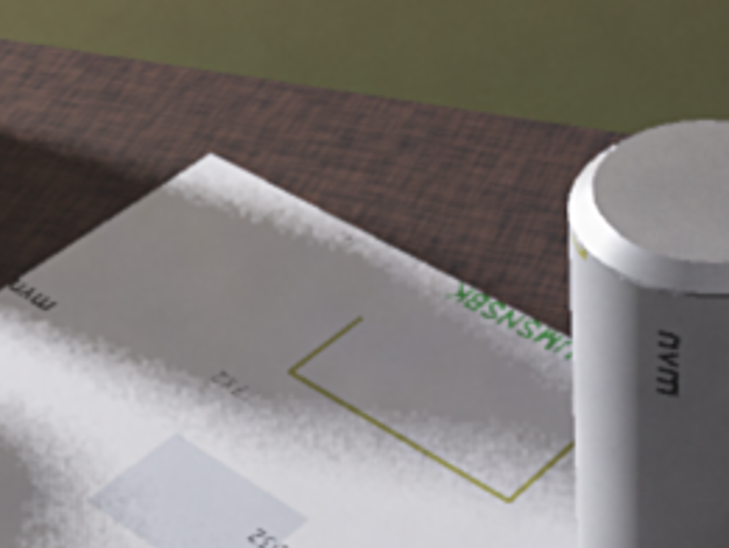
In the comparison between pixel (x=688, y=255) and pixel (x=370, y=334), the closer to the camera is pixel (x=688, y=255).
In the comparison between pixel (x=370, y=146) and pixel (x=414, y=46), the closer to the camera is pixel (x=370, y=146).
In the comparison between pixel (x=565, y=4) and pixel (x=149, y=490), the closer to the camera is pixel (x=149, y=490).
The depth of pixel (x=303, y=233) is 59.2 cm.
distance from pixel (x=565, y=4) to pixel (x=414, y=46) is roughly 8.2 cm
